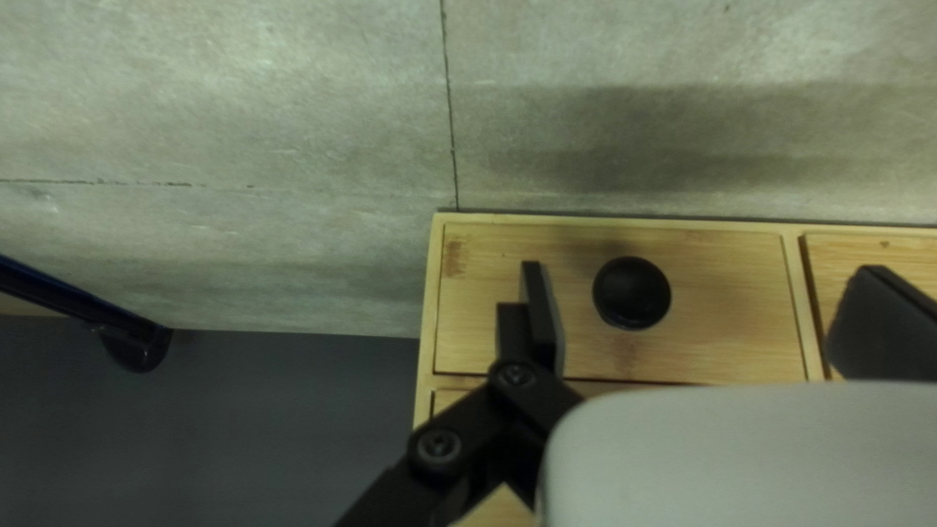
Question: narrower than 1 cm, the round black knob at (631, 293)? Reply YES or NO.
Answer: NO

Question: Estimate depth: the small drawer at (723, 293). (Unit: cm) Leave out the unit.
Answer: 22.5

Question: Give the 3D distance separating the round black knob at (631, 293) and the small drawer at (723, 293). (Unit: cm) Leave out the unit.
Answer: 5.1

